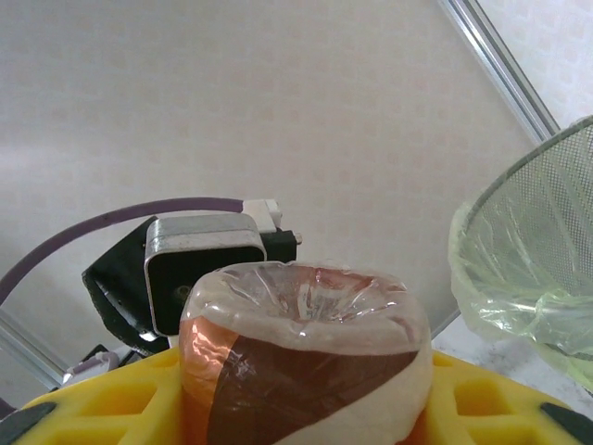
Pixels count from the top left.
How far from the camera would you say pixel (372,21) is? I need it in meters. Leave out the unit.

0.668

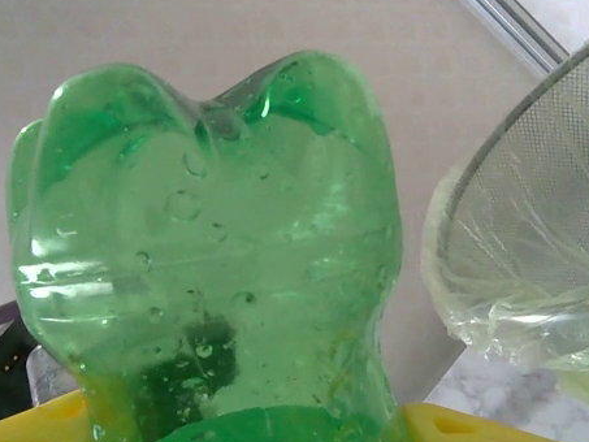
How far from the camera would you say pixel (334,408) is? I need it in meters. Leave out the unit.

0.069

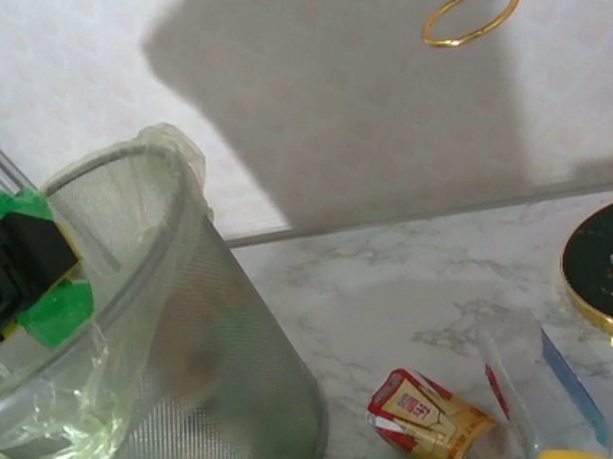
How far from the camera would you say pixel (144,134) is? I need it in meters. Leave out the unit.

0.462

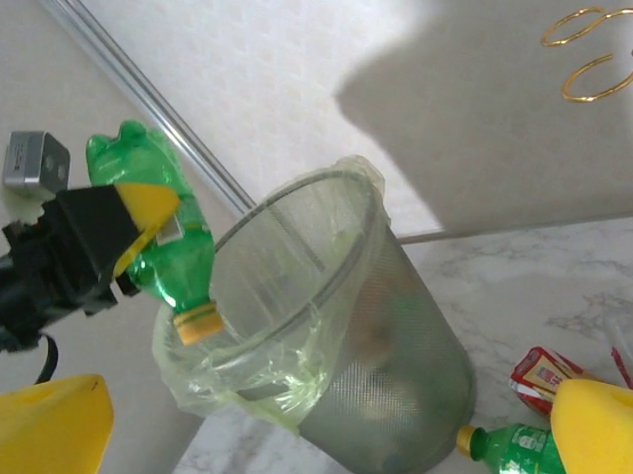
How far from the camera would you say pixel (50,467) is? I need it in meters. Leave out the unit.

0.078

